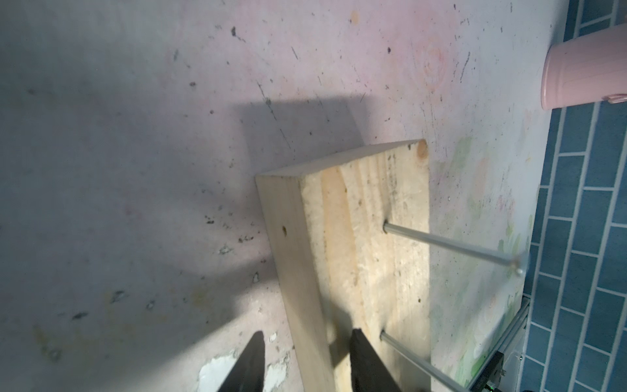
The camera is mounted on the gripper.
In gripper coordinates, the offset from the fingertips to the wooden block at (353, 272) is 19 mm right, 25 mm up and 8 mm forward.
